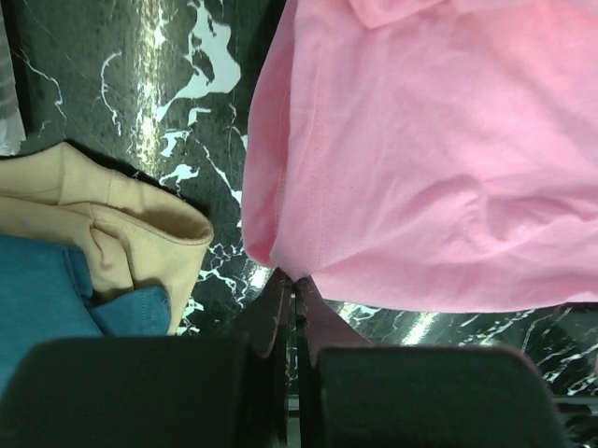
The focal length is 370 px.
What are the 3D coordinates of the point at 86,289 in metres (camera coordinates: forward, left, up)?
(0.197, 0.117, -0.034)

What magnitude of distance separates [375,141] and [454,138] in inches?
2.05

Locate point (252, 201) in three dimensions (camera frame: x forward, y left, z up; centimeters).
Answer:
(16.5, 2.2, 1.2)

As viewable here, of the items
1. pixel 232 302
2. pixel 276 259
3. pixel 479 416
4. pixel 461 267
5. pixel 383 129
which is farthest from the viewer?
pixel 232 302

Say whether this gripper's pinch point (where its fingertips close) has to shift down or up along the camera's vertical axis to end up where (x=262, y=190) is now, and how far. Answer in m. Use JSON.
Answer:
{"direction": "up", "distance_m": 0.036}

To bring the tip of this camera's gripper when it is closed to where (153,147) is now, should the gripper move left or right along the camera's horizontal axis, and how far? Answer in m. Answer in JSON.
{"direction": "left", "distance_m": 0.075}

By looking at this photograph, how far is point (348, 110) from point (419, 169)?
0.189ft

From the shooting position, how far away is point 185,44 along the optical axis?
6.49 inches

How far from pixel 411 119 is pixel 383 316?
0.173 metres

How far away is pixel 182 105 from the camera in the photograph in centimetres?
18.0

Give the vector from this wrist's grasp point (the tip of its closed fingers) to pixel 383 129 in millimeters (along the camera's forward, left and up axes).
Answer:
(40, -45, 70)

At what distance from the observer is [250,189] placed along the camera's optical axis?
0.546ft

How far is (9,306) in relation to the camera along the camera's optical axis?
172 millimetres

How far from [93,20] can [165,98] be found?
0.041 meters

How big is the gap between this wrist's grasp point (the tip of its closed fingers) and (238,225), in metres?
0.090

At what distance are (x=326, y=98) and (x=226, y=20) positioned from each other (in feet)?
0.185

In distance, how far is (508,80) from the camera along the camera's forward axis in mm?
195

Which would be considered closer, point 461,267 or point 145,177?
point 145,177

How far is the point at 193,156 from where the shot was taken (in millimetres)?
198

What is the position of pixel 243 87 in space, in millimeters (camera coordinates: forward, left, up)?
(180, 28, 70)

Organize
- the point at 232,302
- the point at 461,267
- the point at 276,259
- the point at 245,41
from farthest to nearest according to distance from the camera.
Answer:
the point at 232,302 → the point at 461,267 → the point at 245,41 → the point at 276,259

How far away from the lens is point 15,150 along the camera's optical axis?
0.550 ft

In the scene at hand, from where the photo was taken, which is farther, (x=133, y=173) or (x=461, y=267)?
(x=461, y=267)

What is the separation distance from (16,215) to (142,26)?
115 millimetres

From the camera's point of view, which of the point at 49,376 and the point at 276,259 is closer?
the point at 49,376

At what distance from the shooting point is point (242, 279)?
25.7 cm

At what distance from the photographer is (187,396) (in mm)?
42
